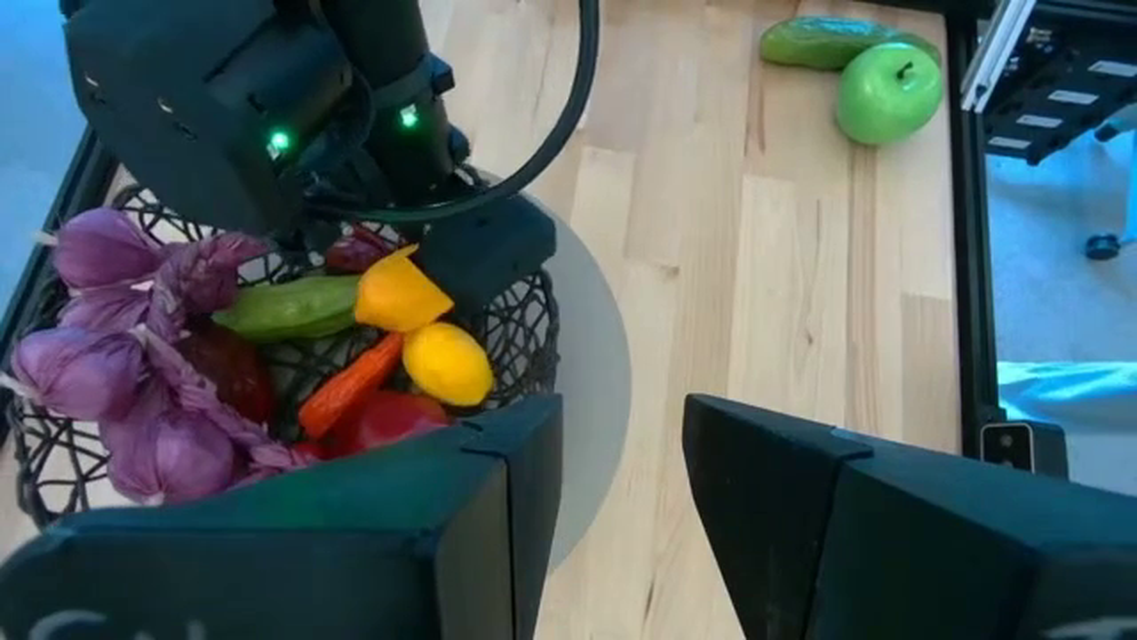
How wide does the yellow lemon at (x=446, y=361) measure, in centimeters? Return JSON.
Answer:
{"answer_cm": 6.6}
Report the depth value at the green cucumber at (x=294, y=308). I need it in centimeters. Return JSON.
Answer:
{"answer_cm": 39.9}
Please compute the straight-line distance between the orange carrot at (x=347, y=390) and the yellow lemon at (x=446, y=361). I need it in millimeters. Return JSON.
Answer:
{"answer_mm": 73}
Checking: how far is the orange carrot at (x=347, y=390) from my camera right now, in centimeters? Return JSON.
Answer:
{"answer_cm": 39.4}
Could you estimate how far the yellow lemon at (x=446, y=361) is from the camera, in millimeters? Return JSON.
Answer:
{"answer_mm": 386}
